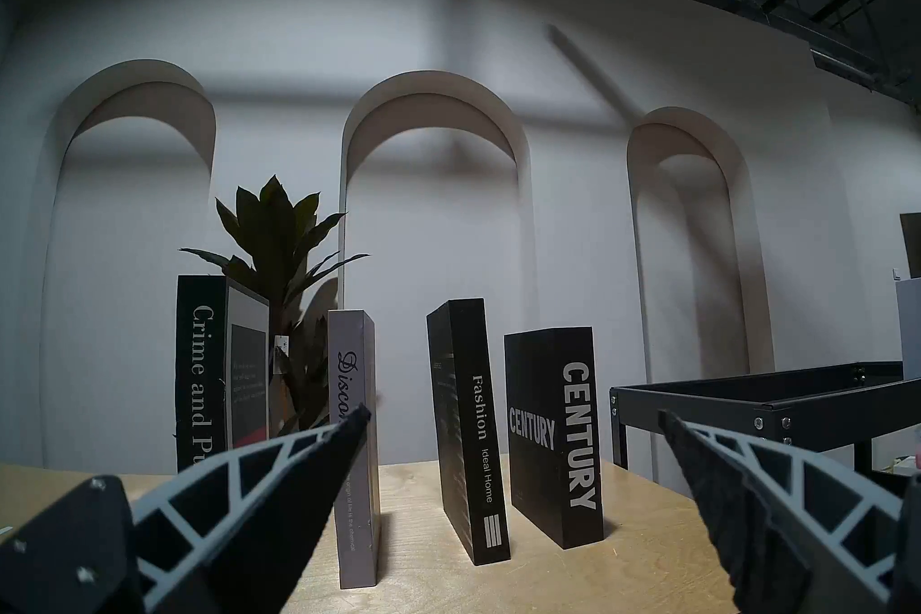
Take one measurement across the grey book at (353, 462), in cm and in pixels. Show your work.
True span: about 23.9 cm
Edges: (349, 310), (358, 587)
Apparent span = sqrt((358 - 349)^2 + (587 - 310)^2) = 277 px
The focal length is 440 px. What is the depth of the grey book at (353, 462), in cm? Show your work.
Depth = focal length * true span / apparent span = 440 * 23.9 / 277 = 38.0 cm
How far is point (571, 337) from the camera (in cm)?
45.0
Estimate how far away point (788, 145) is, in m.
2.441
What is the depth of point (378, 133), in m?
1.936
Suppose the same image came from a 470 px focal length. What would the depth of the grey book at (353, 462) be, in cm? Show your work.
Depth = focal length * true span / apparent span = 470 * 23.9 / 277 = 40.6 cm
